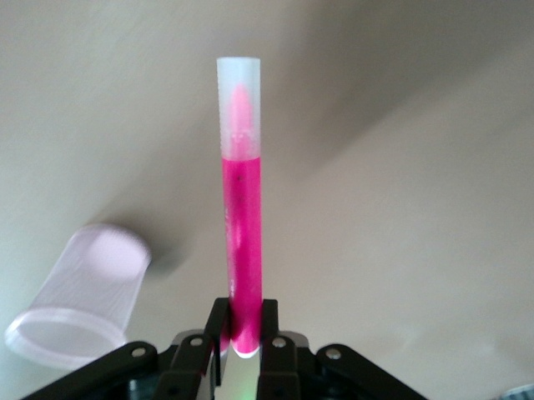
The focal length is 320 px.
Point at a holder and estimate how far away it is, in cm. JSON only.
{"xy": [80, 308], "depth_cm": 25.7}
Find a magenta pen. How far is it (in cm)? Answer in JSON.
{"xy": [240, 208], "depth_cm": 12.6}
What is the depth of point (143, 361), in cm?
10.6
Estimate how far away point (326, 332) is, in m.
0.459
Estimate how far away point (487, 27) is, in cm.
21.5
